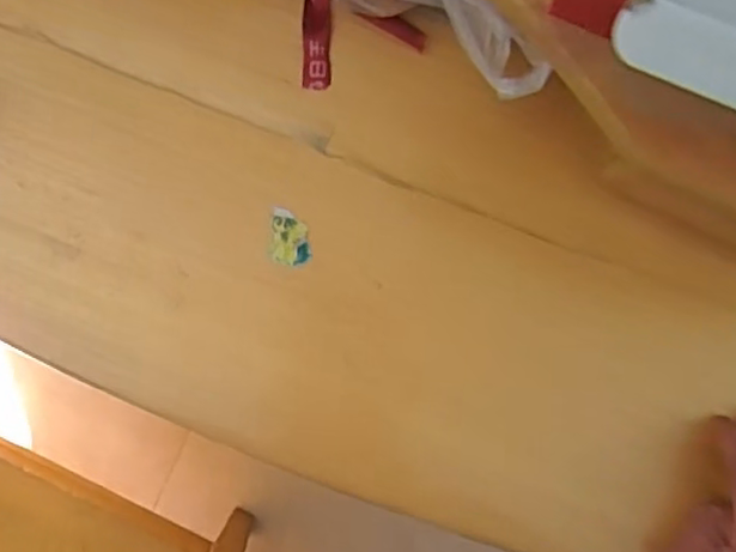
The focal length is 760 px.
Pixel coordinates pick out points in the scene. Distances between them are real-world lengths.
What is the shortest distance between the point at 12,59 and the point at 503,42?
0.323 meters

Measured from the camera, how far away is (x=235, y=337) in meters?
0.495

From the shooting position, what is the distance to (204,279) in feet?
1.620

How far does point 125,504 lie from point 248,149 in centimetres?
64.5

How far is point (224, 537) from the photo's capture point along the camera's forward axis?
1039mm

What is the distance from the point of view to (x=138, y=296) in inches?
19.31

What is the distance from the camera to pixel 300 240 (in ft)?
1.631

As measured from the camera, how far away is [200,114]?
50.0cm

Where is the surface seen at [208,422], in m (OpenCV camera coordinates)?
(-0.105, 0.095, 0.491)

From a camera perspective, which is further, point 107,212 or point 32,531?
point 32,531

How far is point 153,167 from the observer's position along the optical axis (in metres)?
0.493

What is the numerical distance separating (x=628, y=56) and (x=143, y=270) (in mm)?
343

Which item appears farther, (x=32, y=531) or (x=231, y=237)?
(x=32, y=531)

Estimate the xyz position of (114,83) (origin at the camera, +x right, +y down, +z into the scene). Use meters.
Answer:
(-0.173, -0.131, 0.495)

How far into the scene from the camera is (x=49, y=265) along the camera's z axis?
0.486 metres

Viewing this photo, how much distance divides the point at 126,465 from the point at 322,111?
85.3 cm

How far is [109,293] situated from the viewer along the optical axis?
489mm

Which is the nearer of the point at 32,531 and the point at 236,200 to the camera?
the point at 236,200

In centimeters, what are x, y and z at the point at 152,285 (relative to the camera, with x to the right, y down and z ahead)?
(-14.4, 0.6, 49.2)

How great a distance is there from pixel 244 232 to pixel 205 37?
0.442ft

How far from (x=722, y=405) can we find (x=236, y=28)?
15.70 inches
